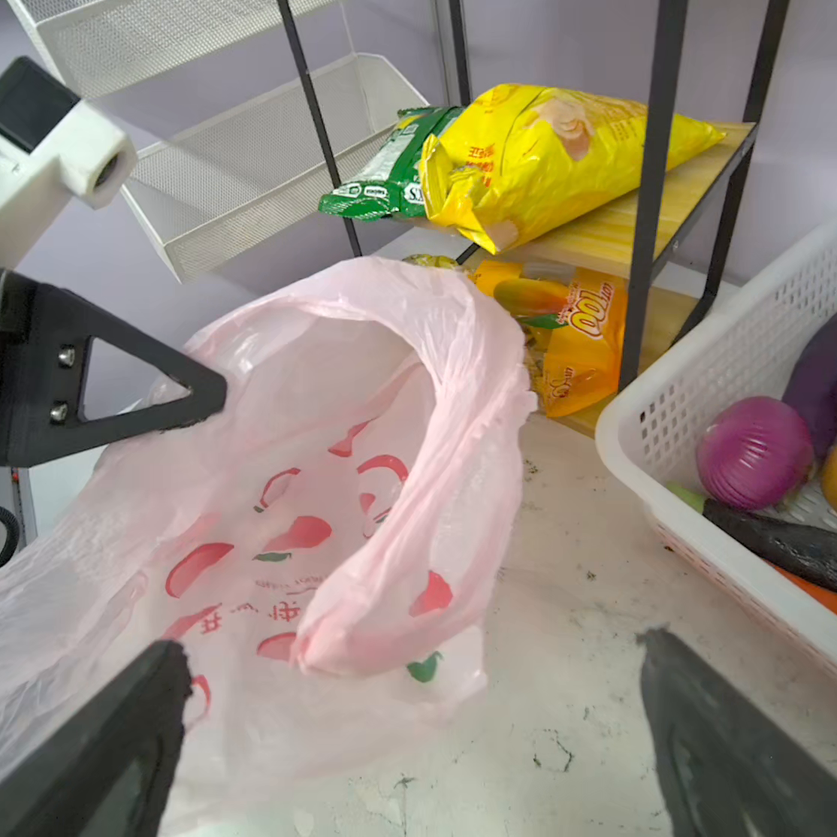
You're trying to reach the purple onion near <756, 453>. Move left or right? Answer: right
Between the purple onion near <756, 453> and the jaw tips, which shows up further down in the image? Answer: the jaw tips
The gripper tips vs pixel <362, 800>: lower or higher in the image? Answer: higher
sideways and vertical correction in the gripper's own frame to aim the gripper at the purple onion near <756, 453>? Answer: 23.3 centimeters right / 10.5 centimeters down
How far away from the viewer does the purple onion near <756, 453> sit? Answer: 32.9 centimeters
